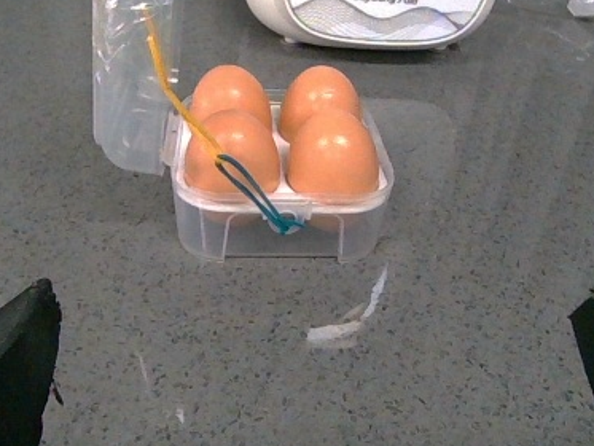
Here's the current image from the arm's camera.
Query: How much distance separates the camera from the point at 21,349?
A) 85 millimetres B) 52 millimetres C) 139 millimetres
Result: A)
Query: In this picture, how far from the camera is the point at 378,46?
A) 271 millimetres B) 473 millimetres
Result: B)
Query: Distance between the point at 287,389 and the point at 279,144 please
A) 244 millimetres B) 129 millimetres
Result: B)
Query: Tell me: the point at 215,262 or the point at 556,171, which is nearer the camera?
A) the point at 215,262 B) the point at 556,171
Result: A)
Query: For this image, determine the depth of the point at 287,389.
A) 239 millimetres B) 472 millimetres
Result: A)
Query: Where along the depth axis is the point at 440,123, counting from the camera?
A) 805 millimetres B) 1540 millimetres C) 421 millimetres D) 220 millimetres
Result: C)
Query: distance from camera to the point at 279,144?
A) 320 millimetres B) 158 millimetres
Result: A)
